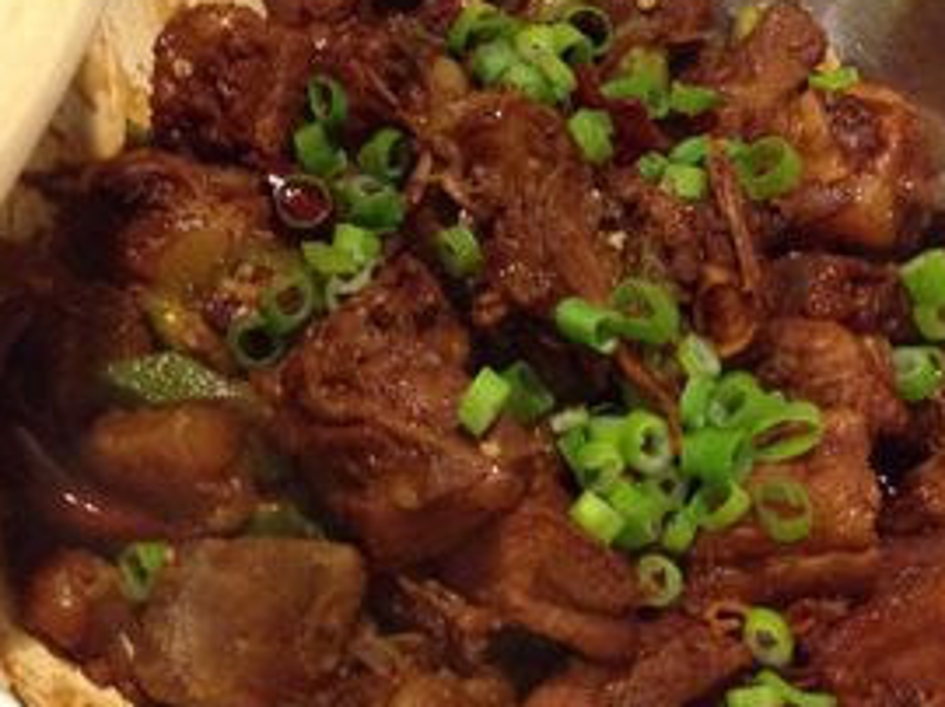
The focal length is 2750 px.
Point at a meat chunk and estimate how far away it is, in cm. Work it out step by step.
Location: (393, 425)
Edges: (351, 299), (439, 554)
Apparent size = sqrt((439 - 351)^2 + (554 - 299)^2) = 270 px
True size: about 3.9 cm
Distance = focal length * true size / apparent size = 2750 * 3.9 / 270 = 39.7 cm
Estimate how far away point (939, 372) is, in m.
0.428
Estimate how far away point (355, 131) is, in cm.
43.8
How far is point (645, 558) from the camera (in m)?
0.402
